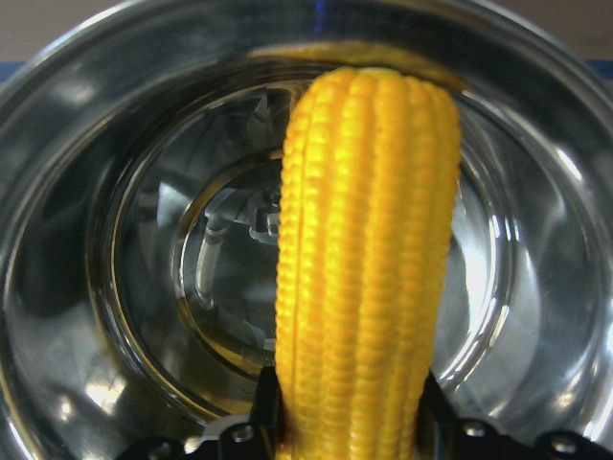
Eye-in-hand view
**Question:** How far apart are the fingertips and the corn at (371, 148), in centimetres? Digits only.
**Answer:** 9.4

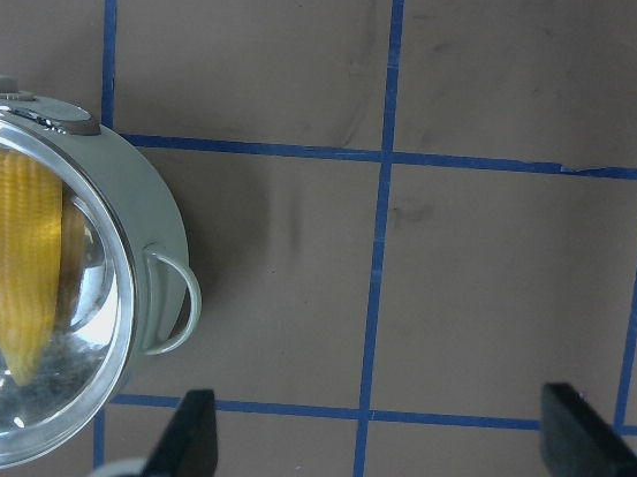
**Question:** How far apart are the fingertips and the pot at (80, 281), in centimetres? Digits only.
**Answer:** 32.3

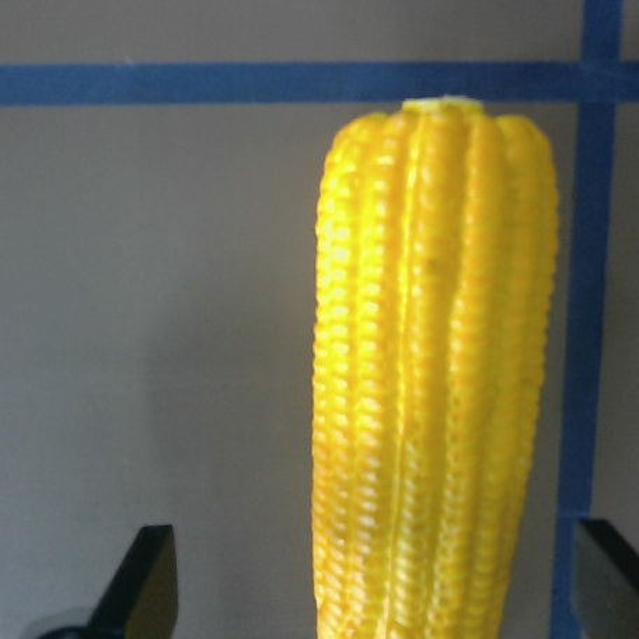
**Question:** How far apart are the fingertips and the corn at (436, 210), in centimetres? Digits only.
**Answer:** 8.3

